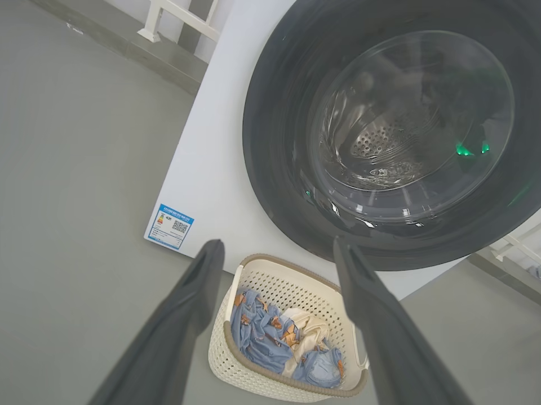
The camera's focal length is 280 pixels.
In three-dimensional space, how far apart are the point at (227, 216) and the door at (416, 123) in meters? Roughly is fine.
Roughly 0.35 m.
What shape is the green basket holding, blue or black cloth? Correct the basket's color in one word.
Cream
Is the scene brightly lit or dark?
The scene is evenly and fairly brightly lit.
In this image, is the point at (425, 125) over 0.5 m away from the camera? True or false?
false
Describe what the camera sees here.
A white front-loading washing machine with a large dark round door stands on a grey floor. Next to it is a cream basket holding blue and cream cloth with some orange-brown patches. Two dark gripper fingers reach in from the bottom of the view.
If I'm looking through this camera, how far away is the point at (227, 216) in meters? Roughly is fine.
Around 0.51 m.
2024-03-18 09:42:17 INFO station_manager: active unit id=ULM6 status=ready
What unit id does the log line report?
The log line reports the unit id ULM6.
Could you estimate how far the door at (416, 123) is from the camera in meters? Roughly is fine.
Somewhere near 0.42 m.
